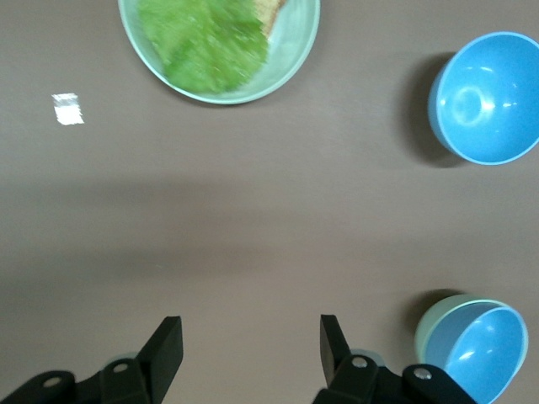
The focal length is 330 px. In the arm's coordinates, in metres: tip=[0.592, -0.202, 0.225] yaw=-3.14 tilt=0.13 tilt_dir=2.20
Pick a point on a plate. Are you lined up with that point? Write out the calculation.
Plate: pixel (298, 52)
Spot straight below the gripper: (248, 220)
Gap right in the image ≈ 0.058 m
Gap up in the image ≈ 0.185 m
Image right, in the arm's axes = (cos(yaw), sin(yaw)) = (cos(-3.14), sin(-3.14)) = (-1.000, -0.002)
Image up, in the arm's axes = (-sin(yaw), cos(yaw)) = (0.002, -1.000)
Move = gap right × image right + gap up × image up = 0.058 × (-1.000, -0.002) + 0.185 × (0.002, -1.000) = (-0.058, -0.185) m
Goal = tip + move = (0.592, -0.202) + (-0.058, -0.185) = (0.534, -0.387) m
Length of the move = √((-0.058)² + (-0.185)²) = 0.194 m
Lined up (within 0.02 m)? 0.194 ≥ 0.02, so no
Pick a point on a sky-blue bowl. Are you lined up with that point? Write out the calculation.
Sky-blue bowl: pixel (474, 349)
Spot straight below the gripper: (248, 220)
Gap right in the image ≈ 0.285 m
Gap up in the image ≈ -0.173 m
Image right, in the arm's axes = (cos(yaw), sin(yaw)) = (cos(-3.14), sin(-3.14)) = (-1.000, -0.002)
Image up, in the arm's axes = (-sin(yaw), cos(yaw)) = (0.002, -1.000)
Move = gap right × image right + gap up × image up = 0.285 × (-1.000, -0.002) + (-0.173) × (0.002, -1.000) = (-0.285, 0.172) m
Goal = tip + move = (0.592, -0.202) + (-0.285, 0.172) = (0.307, -0.030) m
Length of the move = √((-0.285)² + 0.172²) = 0.333 m
Lined up (within 0.02 m)? 0.333 ≥ 0.02, so no
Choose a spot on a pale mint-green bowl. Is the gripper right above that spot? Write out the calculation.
Pale mint-green bowl: pixel (429, 324)
Spot straight below the gripper: (248, 220)
Gap right in the image ≈ 0.214 m
Gap up in the image ≈ -0.126 m
Image right, in the arm's axes = (cos(yaw), sin(yaw)) = (cos(-3.14), sin(-3.14)) = (-1.000, -0.002)
Image up, in the arm's axes = (-sin(yaw), cos(yaw)) = (0.002, -1.000)
Move = gap right × image right + gap up × image up = 0.214 × (-1.000, -0.002) + (-0.126) × (0.002, -1.000) = (-0.214, 0.126) m
Goal = tip + move = (0.592, -0.202) + (-0.214, 0.126) = (0.378, -0.076) m
Length of the move = √((-0.214)² + 0.126²) = 0.248 m
Lined up (within 0.02 m)? 0.248 ≥ 0.02, so no
